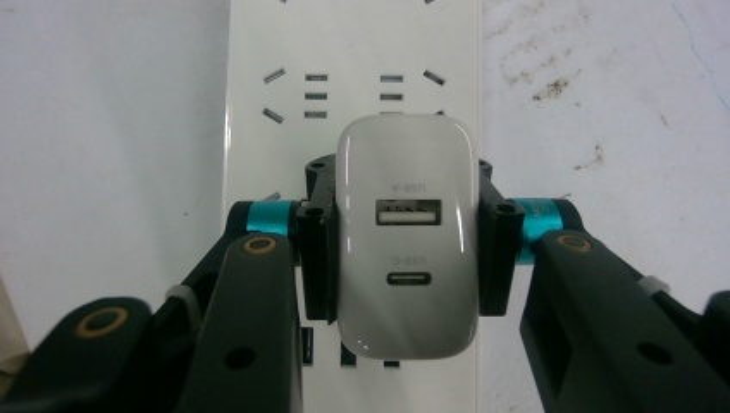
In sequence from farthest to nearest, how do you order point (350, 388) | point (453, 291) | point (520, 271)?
point (520, 271)
point (350, 388)
point (453, 291)

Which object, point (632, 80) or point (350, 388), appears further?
point (632, 80)

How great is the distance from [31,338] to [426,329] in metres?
0.167

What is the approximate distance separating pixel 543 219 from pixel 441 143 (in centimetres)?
2.9

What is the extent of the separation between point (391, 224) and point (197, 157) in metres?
0.105

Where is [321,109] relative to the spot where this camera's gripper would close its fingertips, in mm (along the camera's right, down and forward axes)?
(-23, -39, 13)

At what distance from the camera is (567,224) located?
0.086 meters

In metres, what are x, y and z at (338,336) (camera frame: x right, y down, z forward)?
(-0.009, 0.042, 0.121)

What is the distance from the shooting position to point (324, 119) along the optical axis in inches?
4.91

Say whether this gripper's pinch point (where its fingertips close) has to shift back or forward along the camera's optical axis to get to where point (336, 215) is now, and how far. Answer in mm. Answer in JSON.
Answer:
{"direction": "back", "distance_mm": 26}

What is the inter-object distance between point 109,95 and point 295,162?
0.096m

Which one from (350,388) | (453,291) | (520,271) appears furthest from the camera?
(520,271)

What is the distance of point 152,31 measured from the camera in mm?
157

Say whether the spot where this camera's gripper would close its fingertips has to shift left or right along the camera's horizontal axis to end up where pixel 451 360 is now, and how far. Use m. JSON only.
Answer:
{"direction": "right", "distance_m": 0.019}

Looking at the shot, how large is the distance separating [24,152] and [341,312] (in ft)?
0.527

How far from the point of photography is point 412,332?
3.34 inches

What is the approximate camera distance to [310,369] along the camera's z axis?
12.0 cm

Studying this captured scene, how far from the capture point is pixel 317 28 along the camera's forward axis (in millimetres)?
126

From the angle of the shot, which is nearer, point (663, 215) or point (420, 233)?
point (420, 233)

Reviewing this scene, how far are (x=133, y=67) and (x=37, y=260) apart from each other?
0.089 metres

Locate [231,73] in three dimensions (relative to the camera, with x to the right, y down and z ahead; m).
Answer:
(-0.045, -0.045, 0.126)

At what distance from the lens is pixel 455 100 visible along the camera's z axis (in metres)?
0.124

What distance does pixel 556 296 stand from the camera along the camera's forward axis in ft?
0.219

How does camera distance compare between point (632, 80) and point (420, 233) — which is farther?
point (632, 80)

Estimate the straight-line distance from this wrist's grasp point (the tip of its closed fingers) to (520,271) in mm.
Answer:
66

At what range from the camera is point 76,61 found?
0.516 ft

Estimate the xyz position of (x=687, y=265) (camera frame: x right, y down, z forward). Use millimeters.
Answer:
(130, 24, 149)
